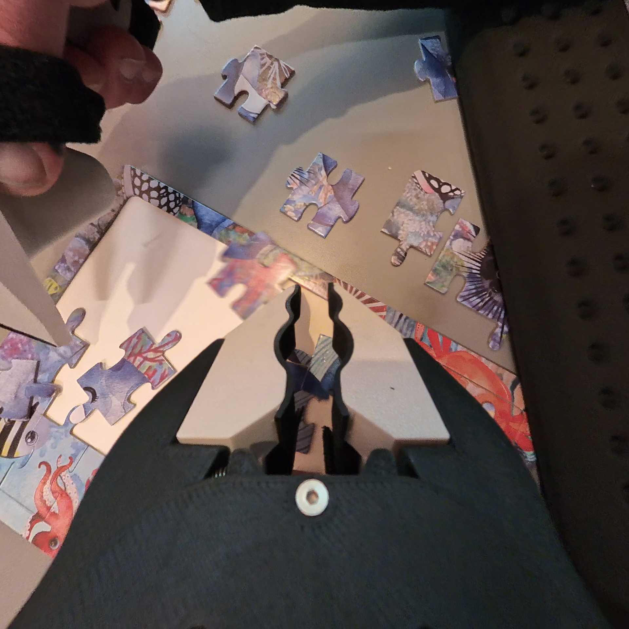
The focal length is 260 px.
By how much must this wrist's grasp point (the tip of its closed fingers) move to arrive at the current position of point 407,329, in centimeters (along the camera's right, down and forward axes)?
(5.5, 2.4, 0.4)

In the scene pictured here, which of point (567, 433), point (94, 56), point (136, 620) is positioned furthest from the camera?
point (567, 433)

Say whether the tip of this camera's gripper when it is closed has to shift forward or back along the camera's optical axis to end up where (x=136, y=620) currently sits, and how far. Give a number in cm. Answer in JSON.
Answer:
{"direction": "back", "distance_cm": 11.5}

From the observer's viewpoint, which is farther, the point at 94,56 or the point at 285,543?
the point at 94,56

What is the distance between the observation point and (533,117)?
0.478 feet

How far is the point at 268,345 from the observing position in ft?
0.299

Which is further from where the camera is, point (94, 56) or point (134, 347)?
point (134, 347)

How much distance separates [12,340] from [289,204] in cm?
19.2

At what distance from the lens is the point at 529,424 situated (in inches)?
5.72

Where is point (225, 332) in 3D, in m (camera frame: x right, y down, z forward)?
(-0.053, 0.011, 0.159)

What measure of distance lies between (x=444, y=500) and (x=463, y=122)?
211 mm

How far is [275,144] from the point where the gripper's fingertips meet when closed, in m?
0.101

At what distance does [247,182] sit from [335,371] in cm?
13.2

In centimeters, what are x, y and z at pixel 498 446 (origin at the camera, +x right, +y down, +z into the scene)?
(4.3, 3.1, 6.2)

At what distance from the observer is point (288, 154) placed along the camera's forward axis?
0.171 metres

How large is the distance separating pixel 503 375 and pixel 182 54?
0.294 m

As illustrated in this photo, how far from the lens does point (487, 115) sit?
15.3cm

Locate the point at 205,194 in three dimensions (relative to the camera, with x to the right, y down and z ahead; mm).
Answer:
(-70, -78, 170)

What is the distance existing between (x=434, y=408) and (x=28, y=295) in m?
0.140

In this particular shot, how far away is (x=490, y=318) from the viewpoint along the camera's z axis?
154 millimetres

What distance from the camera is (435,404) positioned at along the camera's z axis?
0.071 metres

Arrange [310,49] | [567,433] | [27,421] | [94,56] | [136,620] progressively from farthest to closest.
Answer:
1. [310,49]
2. [27,421]
3. [567,433]
4. [94,56]
5. [136,620]

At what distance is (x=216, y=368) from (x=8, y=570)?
200 mm

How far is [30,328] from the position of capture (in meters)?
0.103

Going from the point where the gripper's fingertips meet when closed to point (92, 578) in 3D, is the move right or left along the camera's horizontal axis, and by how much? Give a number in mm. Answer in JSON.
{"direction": "left", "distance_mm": 34}

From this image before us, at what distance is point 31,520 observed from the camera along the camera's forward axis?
15.0cm

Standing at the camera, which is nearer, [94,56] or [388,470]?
[388,470]
